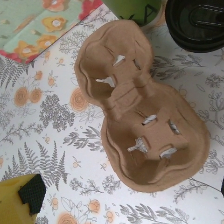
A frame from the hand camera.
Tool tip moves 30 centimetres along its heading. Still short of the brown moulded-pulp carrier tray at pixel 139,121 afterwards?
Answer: No.
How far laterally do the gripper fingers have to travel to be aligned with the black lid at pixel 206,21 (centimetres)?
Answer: 8.9 centimetres to the right or so.
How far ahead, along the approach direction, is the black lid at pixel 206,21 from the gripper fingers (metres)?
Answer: 0.169 metres or so.
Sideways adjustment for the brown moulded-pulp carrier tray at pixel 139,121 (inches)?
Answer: Estimate: 0.4 inches to the right.
